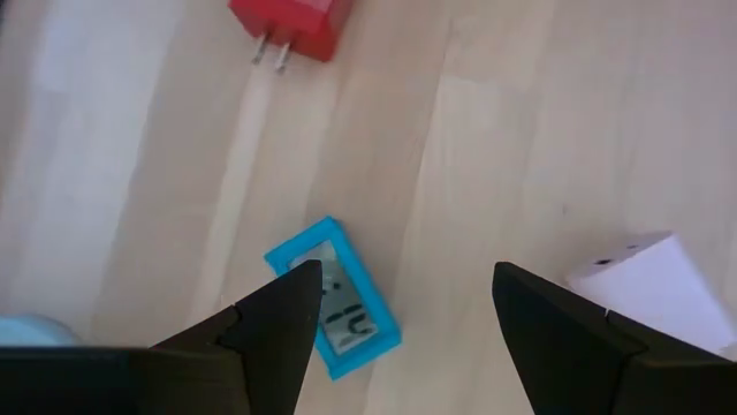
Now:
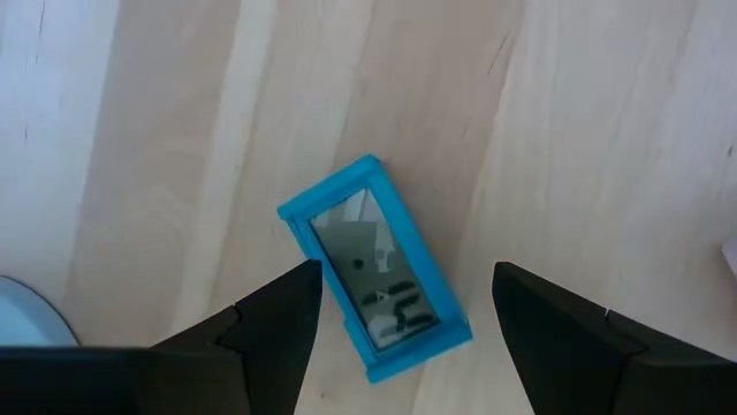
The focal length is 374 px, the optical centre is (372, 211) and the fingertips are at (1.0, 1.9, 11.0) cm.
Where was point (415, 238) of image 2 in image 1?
[361, 273]
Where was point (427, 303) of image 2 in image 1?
[371, 319]
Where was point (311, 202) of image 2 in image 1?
[288, 250]
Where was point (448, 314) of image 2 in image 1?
[386, 326]
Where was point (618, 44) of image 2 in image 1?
[493, 142]
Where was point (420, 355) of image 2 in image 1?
[367, 357]
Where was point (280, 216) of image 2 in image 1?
[266, 260]
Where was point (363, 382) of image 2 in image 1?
[327, 379]
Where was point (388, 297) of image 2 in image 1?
[344, 316]
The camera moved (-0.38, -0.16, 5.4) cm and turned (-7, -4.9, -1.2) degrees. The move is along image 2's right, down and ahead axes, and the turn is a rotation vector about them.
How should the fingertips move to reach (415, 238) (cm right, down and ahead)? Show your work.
Same point in image 1: (361, 273)
Lens distortion: small
Corrected for the turn = (361, 273) rotated by (7, 4.9, 1.2) degrees = (392, 227)
Shift in x = 392 − 415 = -23 px
Pixels from centre = 392 − 372 = 20 px
Depth = (focal length × move right − pixels from centre × move ahead) ÷ shift = (374 × (-0.38) − 20 × 5.4) ÷ (-23) = (-142.12 − 108) ÷ (-23) = -250.12 ÷ (-23) = 10.9 cm
Right of the camera = (x − centre x) × depth ÷ focal length = (415 − 372) × 10.9 ÷ 374 = 1.3 cm
Down from the camera = (y − centre y) × depth ÷ focal length = (238 − 211) × 10.9 ÷ 374 = 0.8 cm
From the fingertips = (right, down, depth) − fingertips = (1.3, 0.8, 10.9) − (1.0, 1.9, 11.0) = (0.3, -1.1, -0.1) cm
Between the fingers? maybe
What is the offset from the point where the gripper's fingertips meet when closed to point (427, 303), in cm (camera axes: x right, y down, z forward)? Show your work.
Same point in image 1: (371, 319)
Lens distortion: small
Corrected for the turn = (371, 319) rotated by (7, 4.9, 1.2) degrees = (401, 271)
Shift in y = 271 − 303 = -32 px
Pixels from centre = 271 − 211 = 60 px
Depth = (focal length × move down − pixels from centre × move ahead) ÷ shift = (374 × (-0.16) − 60 × 5.4) ÷ (-32) = (-59.84 − 324) ÷ (-32) = -383.84 ÷ (-32) = 12.0 cm
Right of the camera = (x − centre x) × depth ÷ focal length = (427 − 372) × 12.0 ÷ 374 = 1.8 cm
Down from the camera = (y − centre y) × depth ÷ focal length = (303 − 211) × 12.0 ÷ 374 = 3.0 cm
From the fingertips = (right, down, depth) − fingertips = (1.8, 3.0, 12.0) − (1.0, 1.9, 11.0) = (0.8, 1.1, 1.0) cm
Between the fingers? maybe
